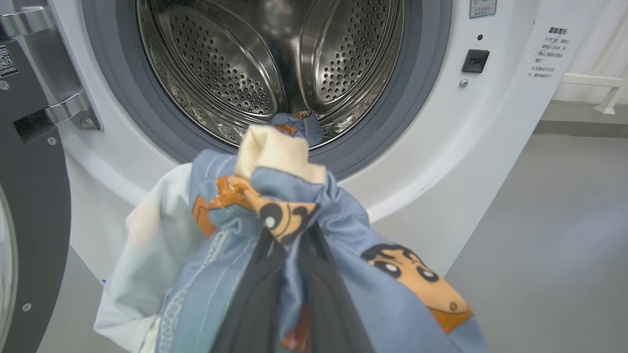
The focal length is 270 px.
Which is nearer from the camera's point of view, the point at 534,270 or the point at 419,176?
the point at 419,176

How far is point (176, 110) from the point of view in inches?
13.29

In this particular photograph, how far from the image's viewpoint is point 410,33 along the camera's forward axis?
0.871 feet

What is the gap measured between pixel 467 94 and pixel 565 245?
2.141ft

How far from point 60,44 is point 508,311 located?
77.8 centimetres

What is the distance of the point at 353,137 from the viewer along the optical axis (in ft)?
1.124

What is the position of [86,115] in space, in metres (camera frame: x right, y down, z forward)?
(-0.227, -0.061, 0.256)

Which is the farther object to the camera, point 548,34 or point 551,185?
point 551,185

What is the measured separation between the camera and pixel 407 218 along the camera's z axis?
0.378 m

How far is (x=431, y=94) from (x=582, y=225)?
778mm

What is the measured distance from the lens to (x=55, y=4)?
0.200m

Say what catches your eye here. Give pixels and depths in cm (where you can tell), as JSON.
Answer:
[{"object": "gasket", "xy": [128, 89], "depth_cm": 24.9}, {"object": "clothes", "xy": [345, 278]}, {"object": "washing machine", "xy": [434, 161], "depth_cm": 33.8}]

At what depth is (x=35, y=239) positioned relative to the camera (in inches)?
8.28

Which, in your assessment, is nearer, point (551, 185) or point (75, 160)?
point (75, 160)

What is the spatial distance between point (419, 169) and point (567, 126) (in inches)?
49.55

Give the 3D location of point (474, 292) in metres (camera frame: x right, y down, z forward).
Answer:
(0.327, 0.237, 0.568)

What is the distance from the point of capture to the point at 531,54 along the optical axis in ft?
0.847

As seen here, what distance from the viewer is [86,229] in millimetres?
325
